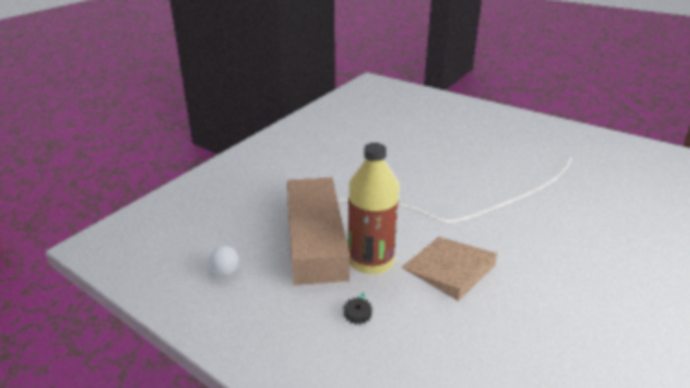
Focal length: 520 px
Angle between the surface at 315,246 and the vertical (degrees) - 90 deg
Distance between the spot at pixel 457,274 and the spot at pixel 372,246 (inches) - 4.8 inches
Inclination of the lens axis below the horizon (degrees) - 34 deg
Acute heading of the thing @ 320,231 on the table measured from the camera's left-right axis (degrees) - 82 deg
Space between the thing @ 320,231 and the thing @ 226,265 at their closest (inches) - 3.0 inches
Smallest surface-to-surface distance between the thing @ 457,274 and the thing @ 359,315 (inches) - 3.6 inches
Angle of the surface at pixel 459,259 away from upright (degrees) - 76 deg
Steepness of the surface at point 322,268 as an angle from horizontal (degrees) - 90 deg
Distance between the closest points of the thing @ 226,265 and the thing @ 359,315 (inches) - 6.5 inches
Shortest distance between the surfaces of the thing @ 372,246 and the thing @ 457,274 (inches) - 0.4 inches
